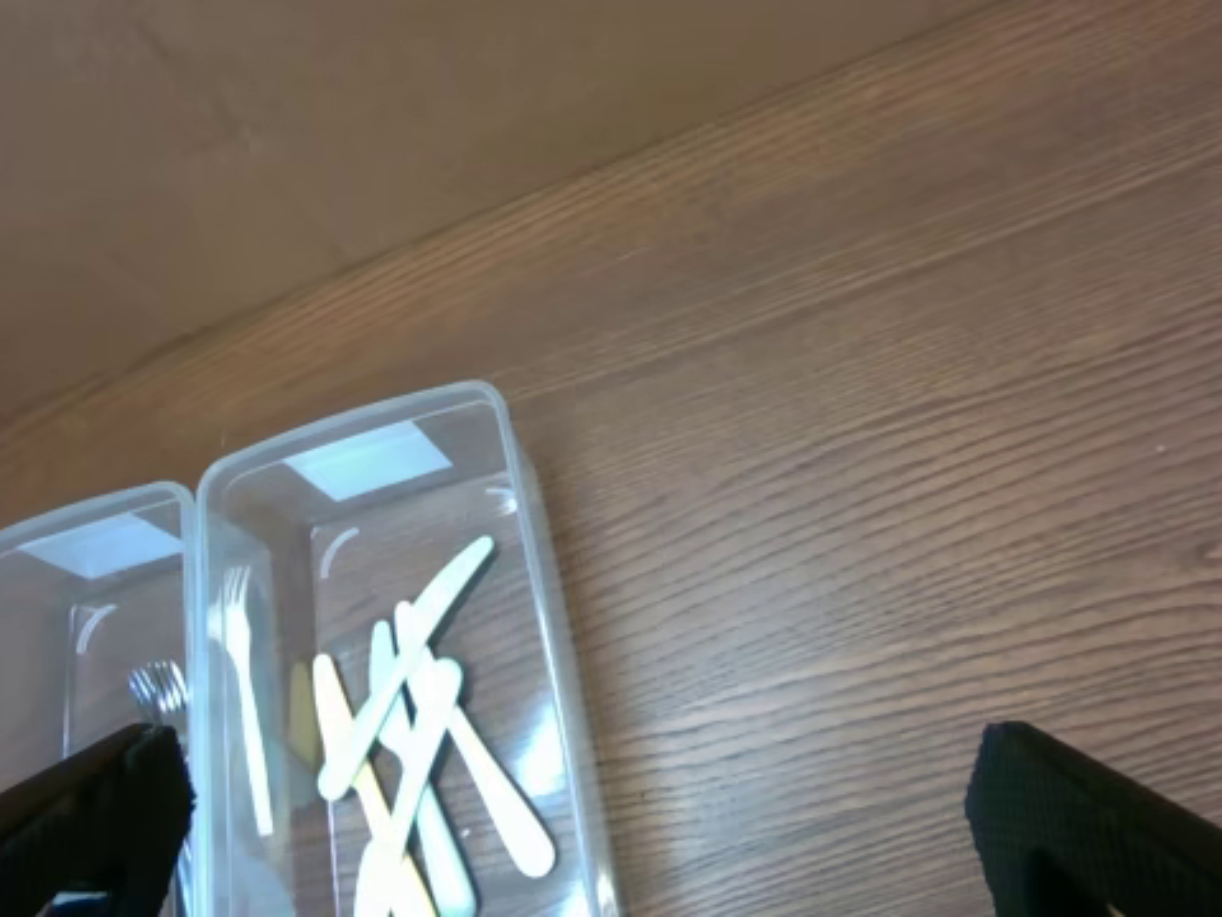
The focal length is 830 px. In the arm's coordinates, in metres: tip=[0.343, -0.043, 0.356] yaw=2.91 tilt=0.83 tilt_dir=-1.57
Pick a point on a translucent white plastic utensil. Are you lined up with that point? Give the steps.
Translucent white plastic utensil: at (528, 841)
Spot straight below the gripper: (746, 771)
Offset right in the image ≈ -0.115 m
Offset up in the image ≈ -0.035 m
Image right, in the arm's axes = (cos(yaw), sin(yaw)) = (cos(2.91), sin(2.91)) = (-0.973, 0.230)
Image up, in the arm's axes = (-sin(yaw), cos(yaw)) = (-0.230, -0.973)
Move = offset right · image right + offset up · image up = -0.115 · (-0.973, 0.230) + (-0.035) · (-0.230, -0.973) = (0.120, 0.008) m
New position = tip + move = (0.343, -0.043) + (0.120, 0.008) = (0.463, -0.035) m
Distance to move = √(0.120² + 0.008²) = 0.120 m
Lined up (within 0.02 m)? 0.120 ≥ 0.02, so no
